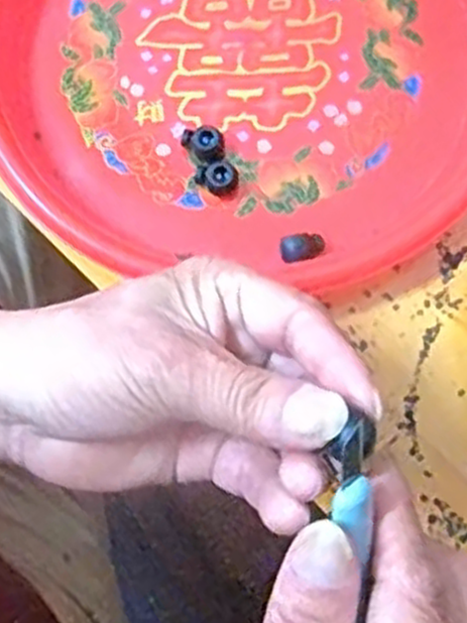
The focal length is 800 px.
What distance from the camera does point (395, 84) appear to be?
375 millimetres

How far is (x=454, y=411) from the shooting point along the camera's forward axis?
0.349 metres

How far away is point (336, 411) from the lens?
0.774ft

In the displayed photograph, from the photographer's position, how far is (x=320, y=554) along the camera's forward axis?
0.232m

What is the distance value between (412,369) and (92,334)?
156 millimetres

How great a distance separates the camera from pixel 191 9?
382 mm

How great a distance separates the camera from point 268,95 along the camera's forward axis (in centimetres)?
37.3

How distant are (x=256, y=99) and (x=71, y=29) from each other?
3.92 inches

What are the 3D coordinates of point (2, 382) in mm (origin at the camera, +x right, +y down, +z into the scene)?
(-78, 24, 268)

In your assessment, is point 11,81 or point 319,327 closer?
point 319,327

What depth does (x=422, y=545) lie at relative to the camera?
244mm

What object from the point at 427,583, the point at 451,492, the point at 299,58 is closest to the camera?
the point at 427,583

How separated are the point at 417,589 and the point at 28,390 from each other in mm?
133

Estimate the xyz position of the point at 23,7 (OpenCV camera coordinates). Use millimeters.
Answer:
(-102, -148, 372)

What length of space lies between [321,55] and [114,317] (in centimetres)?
18.8

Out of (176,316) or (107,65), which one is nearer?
(176,316)

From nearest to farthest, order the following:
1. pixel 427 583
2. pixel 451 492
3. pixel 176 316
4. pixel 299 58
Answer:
pixel 427 583
pixel 176 316
pixel 451 492
pixel 299 58

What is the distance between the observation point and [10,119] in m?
0.357

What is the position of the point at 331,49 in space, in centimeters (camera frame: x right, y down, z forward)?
(4.8, -12.7, 37.7)

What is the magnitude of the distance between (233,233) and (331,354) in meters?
0.120

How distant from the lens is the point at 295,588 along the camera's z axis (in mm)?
235
